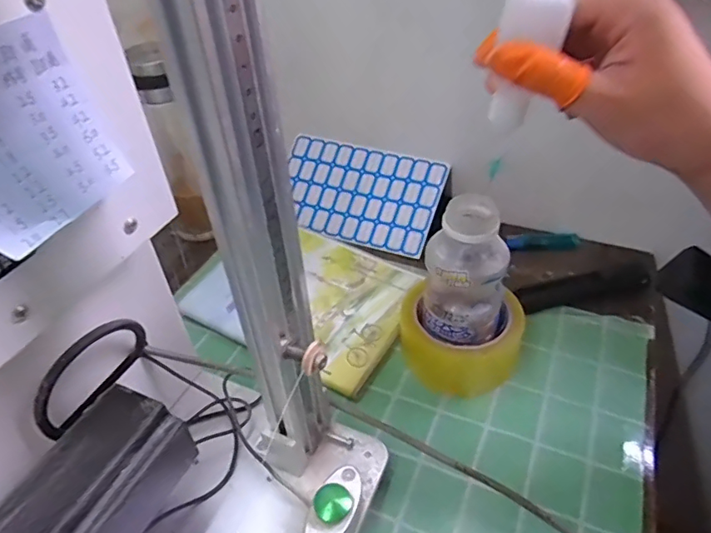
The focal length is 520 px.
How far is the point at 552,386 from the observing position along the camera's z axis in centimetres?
43.7

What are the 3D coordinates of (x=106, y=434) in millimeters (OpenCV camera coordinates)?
(-135, 91, 278)

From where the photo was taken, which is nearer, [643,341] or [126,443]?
[126,443]

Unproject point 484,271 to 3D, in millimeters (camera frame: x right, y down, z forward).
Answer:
(94, 3, 376)

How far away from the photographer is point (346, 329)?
470 millimetres

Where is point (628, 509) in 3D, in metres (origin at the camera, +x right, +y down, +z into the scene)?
(0.190, 0.169, 0.359)

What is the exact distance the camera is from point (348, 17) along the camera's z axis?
548mm

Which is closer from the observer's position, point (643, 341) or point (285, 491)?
point (285, 491)

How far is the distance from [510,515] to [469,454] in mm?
49

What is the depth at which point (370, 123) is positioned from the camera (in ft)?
2.023

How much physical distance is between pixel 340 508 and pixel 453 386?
150 mm

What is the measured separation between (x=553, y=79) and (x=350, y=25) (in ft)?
1.121

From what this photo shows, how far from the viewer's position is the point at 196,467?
0.370 metres

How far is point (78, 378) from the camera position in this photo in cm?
32.0

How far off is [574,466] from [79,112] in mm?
388

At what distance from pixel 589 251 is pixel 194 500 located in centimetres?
45.3

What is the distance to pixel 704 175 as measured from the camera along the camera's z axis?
27.9cm

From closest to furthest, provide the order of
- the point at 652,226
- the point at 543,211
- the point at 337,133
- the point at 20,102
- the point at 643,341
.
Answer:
1. the point at 20,102
2. the point at 643,341
3. the point at 652,226
4. the point at 543,211
5. the point at 337,133

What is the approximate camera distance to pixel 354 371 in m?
0.438

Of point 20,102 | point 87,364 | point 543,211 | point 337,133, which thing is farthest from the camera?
point 337,133

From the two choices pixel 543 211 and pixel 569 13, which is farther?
pixel 543 211

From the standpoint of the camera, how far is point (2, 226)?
199 mm

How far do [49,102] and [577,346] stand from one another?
1.438ft
